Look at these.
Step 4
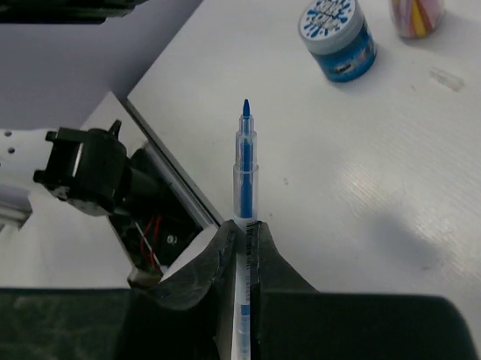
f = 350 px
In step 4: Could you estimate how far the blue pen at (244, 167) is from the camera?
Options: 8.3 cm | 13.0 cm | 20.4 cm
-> 13.0 cm
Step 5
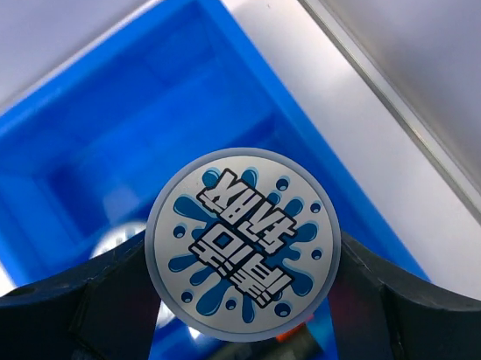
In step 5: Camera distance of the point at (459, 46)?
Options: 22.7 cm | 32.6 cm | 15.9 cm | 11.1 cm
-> 22.7 cm
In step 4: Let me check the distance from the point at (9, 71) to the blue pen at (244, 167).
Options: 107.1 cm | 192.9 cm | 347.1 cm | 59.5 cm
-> 59.5 cm
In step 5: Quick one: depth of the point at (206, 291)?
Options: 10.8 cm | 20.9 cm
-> 10.8 cm
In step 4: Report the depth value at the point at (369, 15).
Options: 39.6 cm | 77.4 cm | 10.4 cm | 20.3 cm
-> 39.6 cm
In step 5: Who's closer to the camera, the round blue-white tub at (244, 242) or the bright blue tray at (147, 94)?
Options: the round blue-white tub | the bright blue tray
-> the round blue-white tub
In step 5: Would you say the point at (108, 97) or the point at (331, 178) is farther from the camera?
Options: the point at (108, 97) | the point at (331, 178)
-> the point at (108, 97)
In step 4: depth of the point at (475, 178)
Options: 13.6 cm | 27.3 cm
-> 27.3 cm
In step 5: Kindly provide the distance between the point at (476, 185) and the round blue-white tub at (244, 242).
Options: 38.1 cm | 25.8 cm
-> 25.8 cm
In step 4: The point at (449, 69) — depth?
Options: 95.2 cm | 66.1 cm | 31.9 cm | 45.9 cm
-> 31.9 cm
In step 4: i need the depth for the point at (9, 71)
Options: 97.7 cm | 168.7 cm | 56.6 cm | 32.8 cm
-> 56.6 cm
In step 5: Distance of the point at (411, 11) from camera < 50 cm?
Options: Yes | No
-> Yes
